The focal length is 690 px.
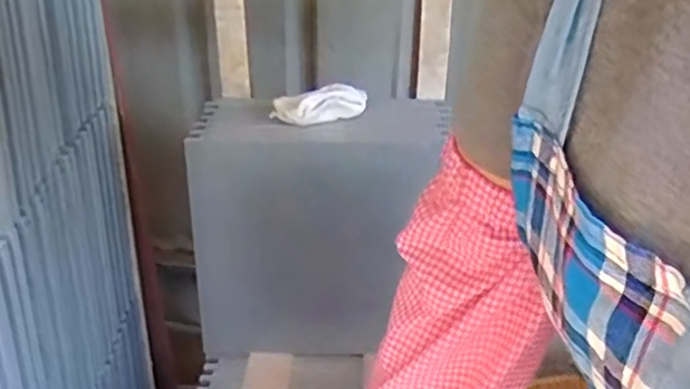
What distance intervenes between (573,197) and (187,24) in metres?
1.25

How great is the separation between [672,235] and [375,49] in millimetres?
1136

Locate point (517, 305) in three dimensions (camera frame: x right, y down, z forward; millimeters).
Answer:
(93, 60, 371)

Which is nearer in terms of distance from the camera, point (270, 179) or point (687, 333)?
point (687, 333)

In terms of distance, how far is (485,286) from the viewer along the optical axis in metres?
0.38

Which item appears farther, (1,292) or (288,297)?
(288,297)

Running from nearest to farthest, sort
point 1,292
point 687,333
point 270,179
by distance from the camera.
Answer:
point 687,333, point 1,292, point 270,179

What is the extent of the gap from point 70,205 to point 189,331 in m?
0.80

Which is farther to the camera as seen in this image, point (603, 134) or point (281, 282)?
point (281, 282)

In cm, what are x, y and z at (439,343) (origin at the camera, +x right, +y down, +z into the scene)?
(5.4, 8.6, 39.4)

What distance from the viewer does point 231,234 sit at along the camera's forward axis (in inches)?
34.30

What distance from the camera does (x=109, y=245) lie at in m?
1.00

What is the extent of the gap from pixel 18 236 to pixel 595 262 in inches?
24.37

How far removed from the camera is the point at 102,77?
3.108 ft

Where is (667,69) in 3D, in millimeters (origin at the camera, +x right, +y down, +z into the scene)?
(98, -38, 210)

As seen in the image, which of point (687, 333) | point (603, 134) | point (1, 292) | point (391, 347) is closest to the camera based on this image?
point (687, 333)

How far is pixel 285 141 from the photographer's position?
34.50 inches

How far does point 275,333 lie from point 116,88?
434 millimetres

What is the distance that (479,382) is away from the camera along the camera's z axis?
15.34 inches

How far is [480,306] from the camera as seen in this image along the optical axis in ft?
1.24

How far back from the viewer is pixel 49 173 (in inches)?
31.00

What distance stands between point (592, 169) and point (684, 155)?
3.3 centimetres

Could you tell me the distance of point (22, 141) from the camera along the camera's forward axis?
74.2cm
